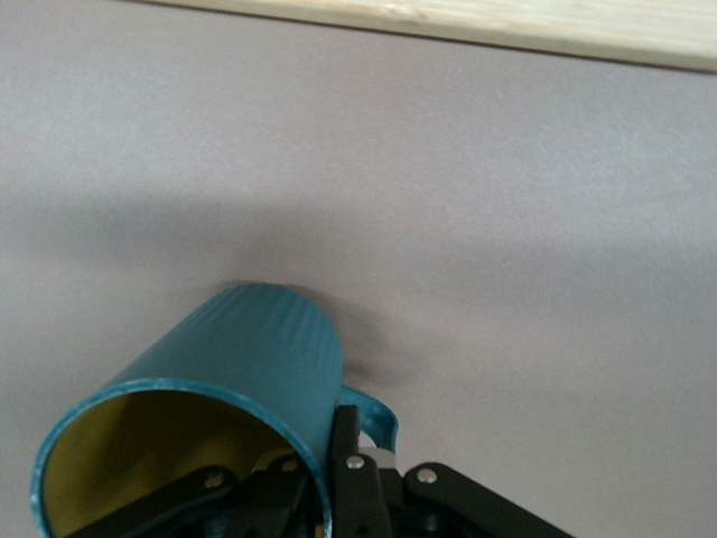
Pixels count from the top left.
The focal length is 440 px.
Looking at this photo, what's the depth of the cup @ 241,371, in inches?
4.8 inches

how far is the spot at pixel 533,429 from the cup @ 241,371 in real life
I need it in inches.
6.1 inches

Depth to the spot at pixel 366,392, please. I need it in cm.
21.0 centimeters

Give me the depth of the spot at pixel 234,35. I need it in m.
0.184 meters

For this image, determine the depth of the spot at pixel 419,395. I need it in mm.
211 millimeters

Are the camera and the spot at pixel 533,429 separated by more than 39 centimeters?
No

